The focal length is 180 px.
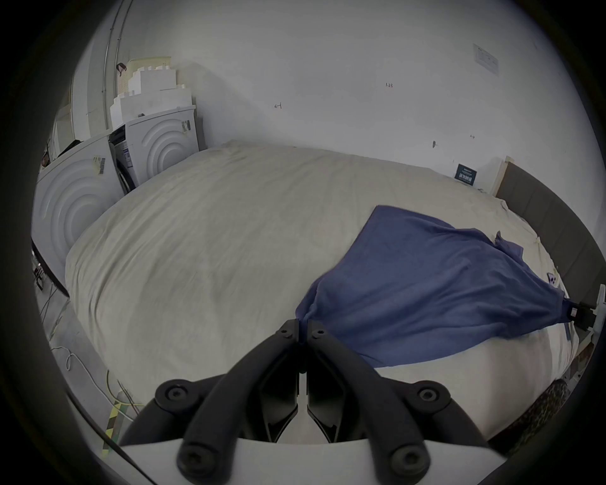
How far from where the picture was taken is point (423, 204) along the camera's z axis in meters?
0.472

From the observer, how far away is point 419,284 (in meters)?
0.239

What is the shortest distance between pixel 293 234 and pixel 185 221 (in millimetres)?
261

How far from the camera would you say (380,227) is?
0.348 metres

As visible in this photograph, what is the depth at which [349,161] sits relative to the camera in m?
0.759

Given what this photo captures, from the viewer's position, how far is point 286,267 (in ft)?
0.906

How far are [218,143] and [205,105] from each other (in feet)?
1.096

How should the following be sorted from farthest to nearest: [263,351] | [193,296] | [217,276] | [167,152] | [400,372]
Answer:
1. [167,152]
2. [217,276]
3. [193,296]
4. [400,372]
5. [263,351]

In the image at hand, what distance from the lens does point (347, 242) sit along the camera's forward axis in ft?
1.058

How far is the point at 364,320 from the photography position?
202 mm

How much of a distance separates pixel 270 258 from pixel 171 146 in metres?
1.108

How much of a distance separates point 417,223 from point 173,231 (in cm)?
55.5

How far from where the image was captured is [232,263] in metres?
0.276

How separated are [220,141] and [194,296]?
1.308 metres

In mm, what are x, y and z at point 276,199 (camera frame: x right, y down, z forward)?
(-68, -109, 432)

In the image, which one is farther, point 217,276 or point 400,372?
point 217,276

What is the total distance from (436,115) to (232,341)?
1.320 m

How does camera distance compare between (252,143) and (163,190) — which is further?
(252,143)

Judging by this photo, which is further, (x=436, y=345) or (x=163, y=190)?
(x=163, y=190)

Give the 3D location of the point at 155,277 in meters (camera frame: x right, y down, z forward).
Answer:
(-0.260, 0.060, 0.240)

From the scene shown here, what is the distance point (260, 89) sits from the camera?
2.728 feet

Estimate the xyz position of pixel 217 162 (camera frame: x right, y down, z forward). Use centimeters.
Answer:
(-38.7, -36.2, 69.3)

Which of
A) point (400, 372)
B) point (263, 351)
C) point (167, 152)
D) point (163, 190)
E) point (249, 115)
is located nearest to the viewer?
point (263, 351)
